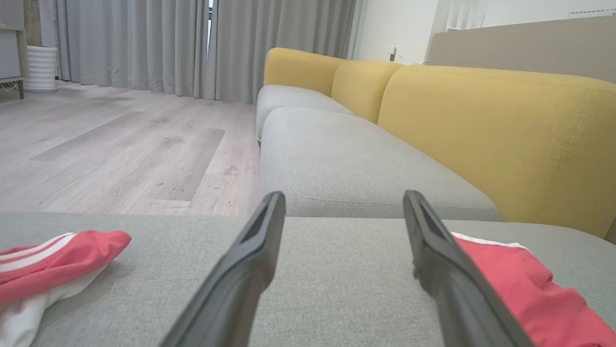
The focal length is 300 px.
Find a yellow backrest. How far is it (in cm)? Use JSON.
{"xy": [538, 134], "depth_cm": 73.4}
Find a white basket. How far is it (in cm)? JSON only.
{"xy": [40, 83], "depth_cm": 228.2}
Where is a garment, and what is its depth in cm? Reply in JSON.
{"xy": [62, 261], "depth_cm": 23.2}
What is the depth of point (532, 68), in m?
1.137
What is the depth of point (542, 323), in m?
0.250
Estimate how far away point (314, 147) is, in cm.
85.1
